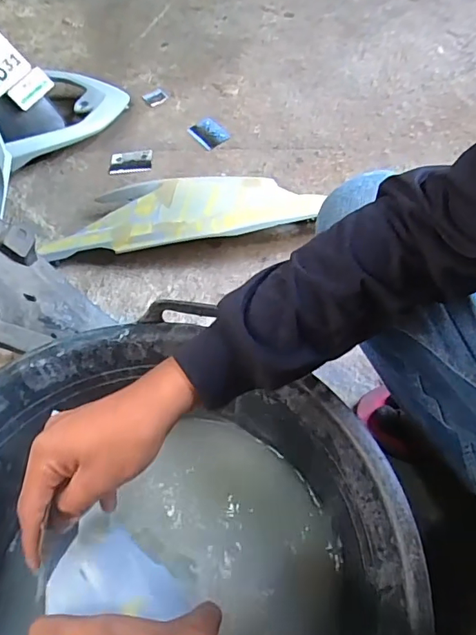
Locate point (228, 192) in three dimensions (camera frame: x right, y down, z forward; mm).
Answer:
(-17, -217, 835)

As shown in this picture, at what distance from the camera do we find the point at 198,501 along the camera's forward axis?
55.3 cm

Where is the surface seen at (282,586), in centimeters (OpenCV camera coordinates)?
(4.6, 27.0, 50.3)

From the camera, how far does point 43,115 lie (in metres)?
1.012

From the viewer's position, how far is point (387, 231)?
345 millimetres

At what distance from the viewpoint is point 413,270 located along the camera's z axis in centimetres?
35.3

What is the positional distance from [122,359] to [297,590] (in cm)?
29.3

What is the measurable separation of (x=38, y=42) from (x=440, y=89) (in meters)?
0.985

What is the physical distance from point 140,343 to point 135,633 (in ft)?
0.857

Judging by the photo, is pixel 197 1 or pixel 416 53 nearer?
pixel 416 53

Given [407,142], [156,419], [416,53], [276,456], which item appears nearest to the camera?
[156,419]

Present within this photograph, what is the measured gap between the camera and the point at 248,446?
1.896 ft

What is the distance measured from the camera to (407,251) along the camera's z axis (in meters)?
0.347

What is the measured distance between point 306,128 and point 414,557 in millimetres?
850

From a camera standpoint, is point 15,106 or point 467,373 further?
point 15,106

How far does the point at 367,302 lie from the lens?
13.93 inches

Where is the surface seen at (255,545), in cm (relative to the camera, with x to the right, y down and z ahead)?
(1.9, 23.9, 52.5)

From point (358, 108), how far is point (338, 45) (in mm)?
259

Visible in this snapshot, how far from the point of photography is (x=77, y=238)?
2.847 ft

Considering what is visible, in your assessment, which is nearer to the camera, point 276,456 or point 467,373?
point 467,373

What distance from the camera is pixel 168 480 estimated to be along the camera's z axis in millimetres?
572

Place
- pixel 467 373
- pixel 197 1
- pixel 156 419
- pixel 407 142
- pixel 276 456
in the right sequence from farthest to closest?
pixel 197 1 > pixel 407 142 > pixel 276 456 > pixel 467 373 > pixel 156 419

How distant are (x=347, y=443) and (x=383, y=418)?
23.7 centimetres
